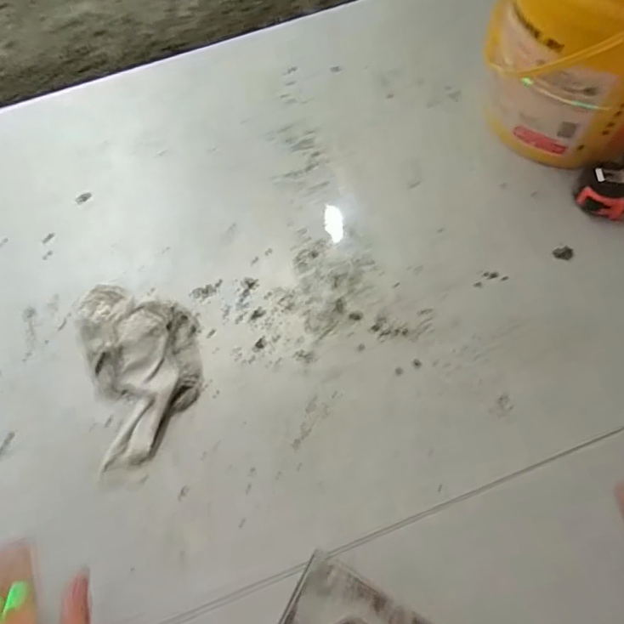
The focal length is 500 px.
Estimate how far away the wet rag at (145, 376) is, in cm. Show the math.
Endpoints: (110, 285), (140, 464)
Actual size: about 20.3 cm
Apparent size = sqrt((140 - 110)^2 + (464 - 285)^2) = 181 px
Distance from the camera = focal length * actual size / apparent size = 500 * 20.3 / 181 = 56.1 cm
